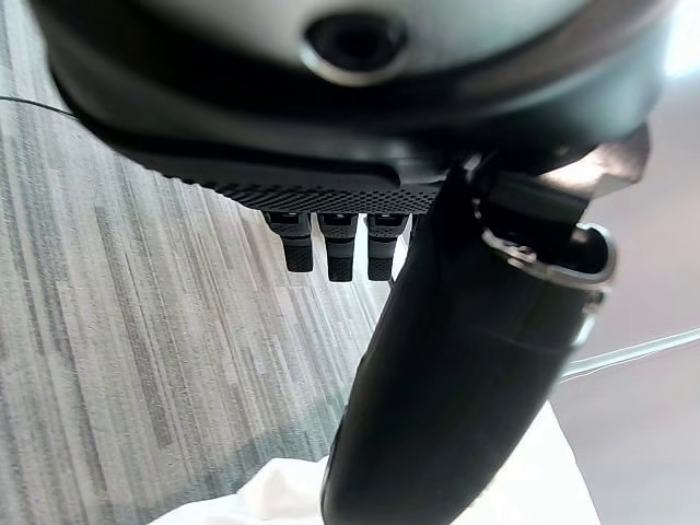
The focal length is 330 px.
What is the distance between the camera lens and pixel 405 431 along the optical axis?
0.259ft

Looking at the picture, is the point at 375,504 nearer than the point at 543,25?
No

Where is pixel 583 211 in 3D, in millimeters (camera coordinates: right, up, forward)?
(43, 13, 66)

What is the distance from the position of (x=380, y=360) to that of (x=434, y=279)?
27 millimetres

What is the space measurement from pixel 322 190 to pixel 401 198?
1.03 inches

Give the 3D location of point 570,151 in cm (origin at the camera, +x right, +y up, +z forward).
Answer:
(4.1, 2.5, 6.6)

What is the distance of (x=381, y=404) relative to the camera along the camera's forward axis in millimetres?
81

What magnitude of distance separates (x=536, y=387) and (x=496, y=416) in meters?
0.010

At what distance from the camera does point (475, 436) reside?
0.242 ft

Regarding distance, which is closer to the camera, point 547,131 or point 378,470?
point 547,131

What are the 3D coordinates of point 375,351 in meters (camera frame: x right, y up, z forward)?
(0.002, -0.019, 0.084)

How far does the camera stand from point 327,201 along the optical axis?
99mm

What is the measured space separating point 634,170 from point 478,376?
0.196 ft

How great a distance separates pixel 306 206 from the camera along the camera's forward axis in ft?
0.349

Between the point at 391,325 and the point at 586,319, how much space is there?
0.041m

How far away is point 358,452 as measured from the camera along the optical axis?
0.289ft

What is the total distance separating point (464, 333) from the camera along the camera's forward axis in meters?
0.064

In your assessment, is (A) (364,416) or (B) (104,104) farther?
(A) (364,416)

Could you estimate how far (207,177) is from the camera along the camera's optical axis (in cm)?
7.1

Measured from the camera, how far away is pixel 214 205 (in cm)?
78.4

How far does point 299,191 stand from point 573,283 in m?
0.065
